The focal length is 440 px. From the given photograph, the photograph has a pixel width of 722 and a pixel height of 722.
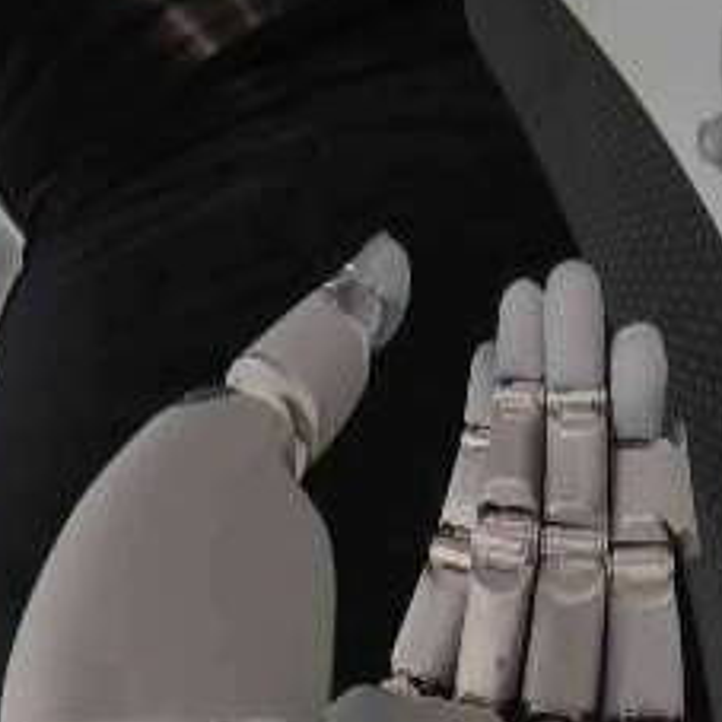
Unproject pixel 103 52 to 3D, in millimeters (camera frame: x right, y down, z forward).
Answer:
(-905, -910, 1273)

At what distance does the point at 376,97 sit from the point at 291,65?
33.6cm

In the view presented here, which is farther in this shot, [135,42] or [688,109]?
[135,42]

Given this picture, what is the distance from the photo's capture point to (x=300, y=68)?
137.4 centimetres

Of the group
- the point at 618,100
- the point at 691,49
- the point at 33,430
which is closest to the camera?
the point at 691,49

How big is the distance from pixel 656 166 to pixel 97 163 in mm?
1935

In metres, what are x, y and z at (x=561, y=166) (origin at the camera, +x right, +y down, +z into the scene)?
(0.203, -0.166, 0.408)

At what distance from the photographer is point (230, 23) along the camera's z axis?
1.324 metres

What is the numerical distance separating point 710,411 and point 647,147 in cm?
14.1

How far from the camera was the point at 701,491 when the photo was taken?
8.65 inches

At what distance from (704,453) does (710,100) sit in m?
0.165

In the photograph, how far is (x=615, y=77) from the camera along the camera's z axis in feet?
0.837

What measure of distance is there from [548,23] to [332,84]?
3.826ft

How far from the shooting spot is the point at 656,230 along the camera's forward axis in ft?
0.816

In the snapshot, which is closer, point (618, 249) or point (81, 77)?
point (618, 249)

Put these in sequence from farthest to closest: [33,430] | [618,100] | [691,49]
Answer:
[33,430], [618,100], [691,49]

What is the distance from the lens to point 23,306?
5.012ft

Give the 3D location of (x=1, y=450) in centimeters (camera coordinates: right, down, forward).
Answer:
(-131.5, 20.9, 124.6)

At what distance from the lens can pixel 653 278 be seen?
263mm

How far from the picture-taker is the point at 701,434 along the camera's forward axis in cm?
21.8

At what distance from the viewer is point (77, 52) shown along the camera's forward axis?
1.236m

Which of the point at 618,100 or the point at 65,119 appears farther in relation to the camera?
the point at 65,119

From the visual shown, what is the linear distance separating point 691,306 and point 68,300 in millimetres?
1759
